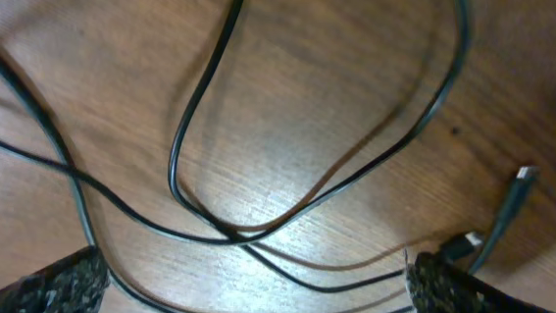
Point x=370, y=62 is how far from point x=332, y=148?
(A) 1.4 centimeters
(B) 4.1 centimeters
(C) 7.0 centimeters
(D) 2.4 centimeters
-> B
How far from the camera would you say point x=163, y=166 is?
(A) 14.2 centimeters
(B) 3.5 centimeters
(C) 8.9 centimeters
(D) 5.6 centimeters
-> A
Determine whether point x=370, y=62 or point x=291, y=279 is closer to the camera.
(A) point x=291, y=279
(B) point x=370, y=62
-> B
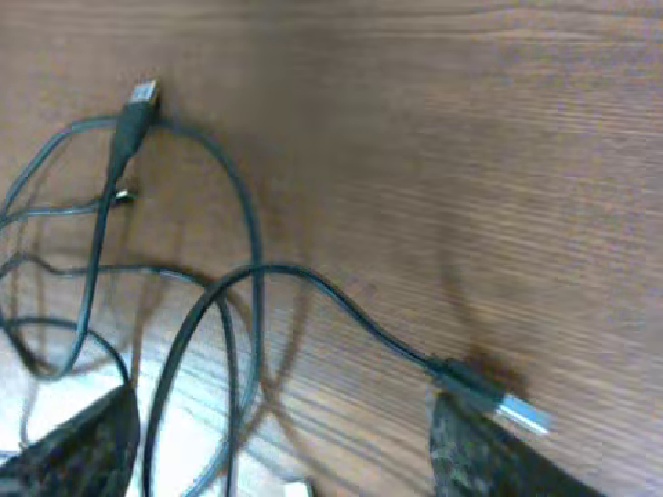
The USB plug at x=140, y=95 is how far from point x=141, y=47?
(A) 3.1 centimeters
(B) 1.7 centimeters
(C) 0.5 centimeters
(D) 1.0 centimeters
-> A
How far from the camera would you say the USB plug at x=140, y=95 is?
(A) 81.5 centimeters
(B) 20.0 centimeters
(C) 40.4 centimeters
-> B
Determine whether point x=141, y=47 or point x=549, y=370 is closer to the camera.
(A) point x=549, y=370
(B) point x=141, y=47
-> A
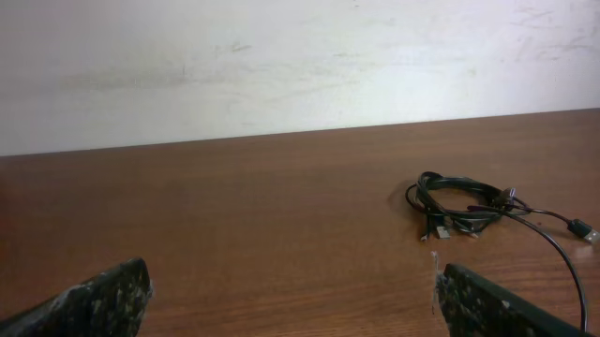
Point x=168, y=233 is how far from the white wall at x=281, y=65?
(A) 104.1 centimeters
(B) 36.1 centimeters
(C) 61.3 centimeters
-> B
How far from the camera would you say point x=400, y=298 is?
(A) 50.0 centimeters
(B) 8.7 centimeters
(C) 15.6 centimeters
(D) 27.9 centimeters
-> D
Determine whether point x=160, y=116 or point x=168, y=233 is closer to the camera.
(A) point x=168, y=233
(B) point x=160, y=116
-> A
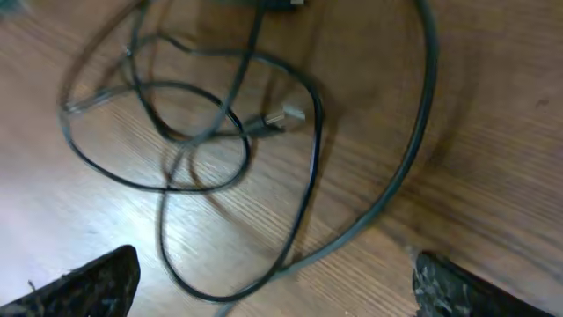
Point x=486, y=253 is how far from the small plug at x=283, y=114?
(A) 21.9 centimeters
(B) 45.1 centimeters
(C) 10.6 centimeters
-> C
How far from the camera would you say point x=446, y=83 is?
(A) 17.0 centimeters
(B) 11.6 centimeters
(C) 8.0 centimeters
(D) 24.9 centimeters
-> B
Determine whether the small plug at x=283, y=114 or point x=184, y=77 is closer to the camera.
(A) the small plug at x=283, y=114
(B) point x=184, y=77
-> A
